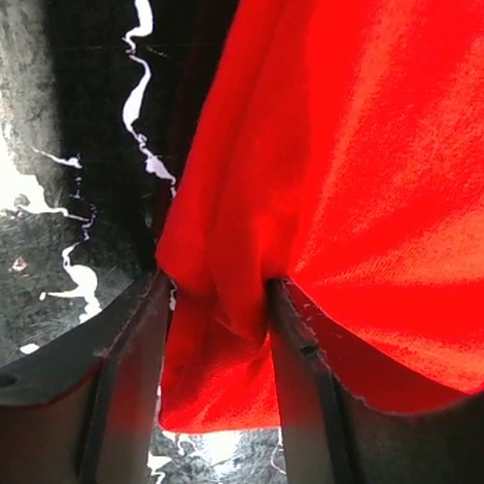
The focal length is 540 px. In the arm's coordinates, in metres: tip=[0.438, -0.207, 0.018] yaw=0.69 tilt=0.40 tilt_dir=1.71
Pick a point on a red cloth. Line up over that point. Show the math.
Red cloth: at (430, 136)
Where the gripper would land: (214, 287)
Gap right in the picture ≈ 0.055 m
Gap up in the picture ≈ 0.041 m
Picture right, in the arm's axes = (cos(yaw), sin(yaw)) = (cos(0.69), sin(0.69)) = (0.771, 0.637)
Picture up, in the arm's axes = (-sin(yaw), cos(yaw)) = (-0.637, 0.771)
Move = gap right · picture right + gap up · picture up = 0.055 · (0.771, 0.637) + 0.041 · (-0.637, 0.771) = (0.016, 0.067) m
Goal = tip + move = (0.438, -0.207) + (0.016, 0.067) = (0.454, -0.140) m
Distance to move = √(0.016² + 0.067²) = 0.069 m
Already lined up (within 0.02 m)? 0.069 ≥ 0.02, so no
